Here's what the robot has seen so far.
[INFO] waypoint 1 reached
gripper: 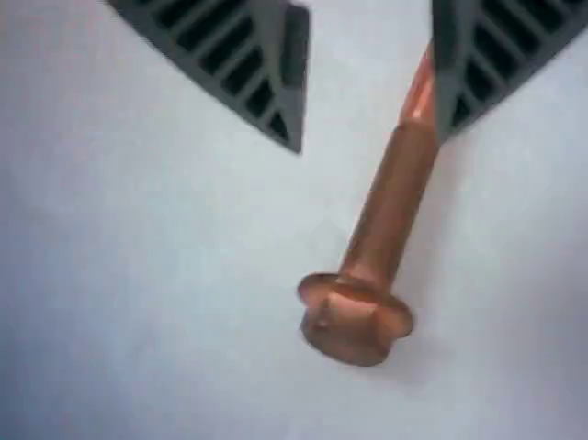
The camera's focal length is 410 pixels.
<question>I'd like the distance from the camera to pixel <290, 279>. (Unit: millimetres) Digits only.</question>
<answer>200</answer>
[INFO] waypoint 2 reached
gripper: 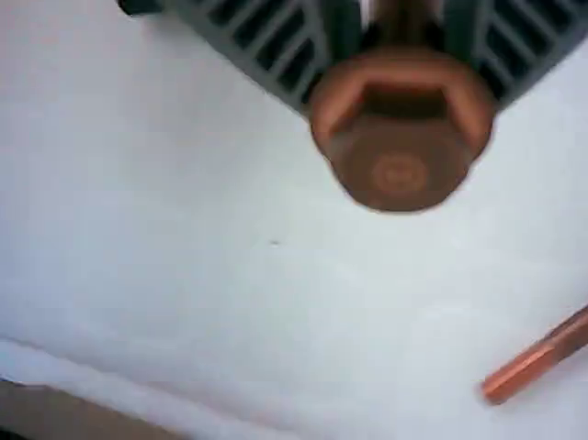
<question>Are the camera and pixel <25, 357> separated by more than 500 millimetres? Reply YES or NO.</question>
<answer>NO</answer>
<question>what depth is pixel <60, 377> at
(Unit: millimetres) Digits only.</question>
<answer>259</answer>
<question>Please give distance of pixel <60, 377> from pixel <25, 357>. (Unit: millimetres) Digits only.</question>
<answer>24</answer>
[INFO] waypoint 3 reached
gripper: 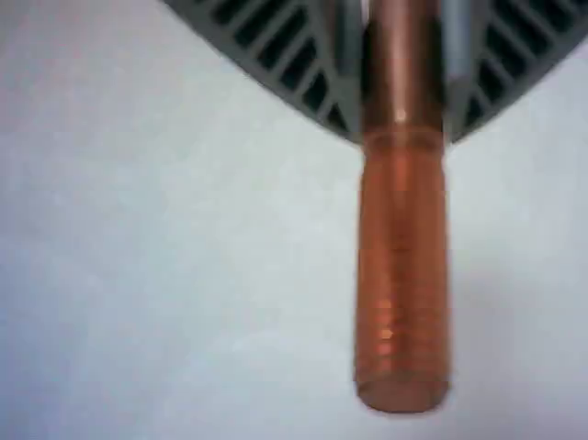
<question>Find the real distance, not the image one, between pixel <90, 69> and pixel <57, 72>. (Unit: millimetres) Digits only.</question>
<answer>13</answer>
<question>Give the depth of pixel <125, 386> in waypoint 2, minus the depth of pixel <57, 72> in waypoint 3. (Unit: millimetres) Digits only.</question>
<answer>112</answer>
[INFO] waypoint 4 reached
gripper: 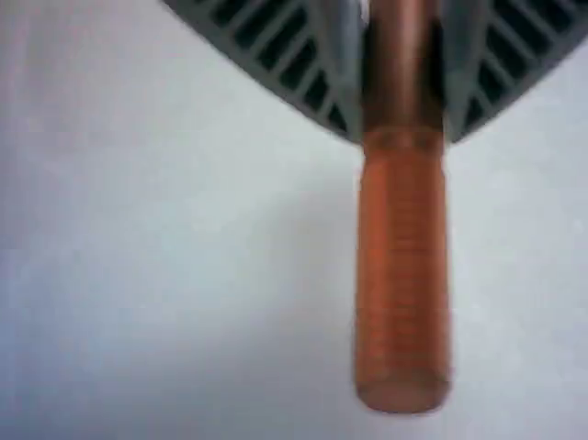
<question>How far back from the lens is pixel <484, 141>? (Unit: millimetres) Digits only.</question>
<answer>160</answer>
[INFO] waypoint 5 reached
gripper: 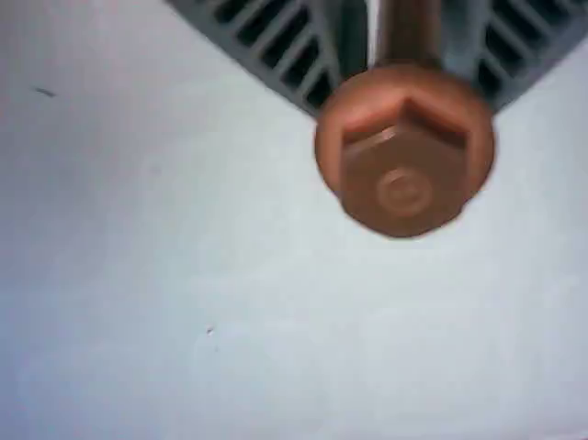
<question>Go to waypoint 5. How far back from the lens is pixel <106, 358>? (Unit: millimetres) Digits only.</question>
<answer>290</answer>
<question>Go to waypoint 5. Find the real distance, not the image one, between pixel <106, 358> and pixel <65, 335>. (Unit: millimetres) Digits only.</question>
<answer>33</answer>
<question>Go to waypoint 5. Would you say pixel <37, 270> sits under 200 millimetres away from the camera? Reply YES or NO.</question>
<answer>NO</answer>
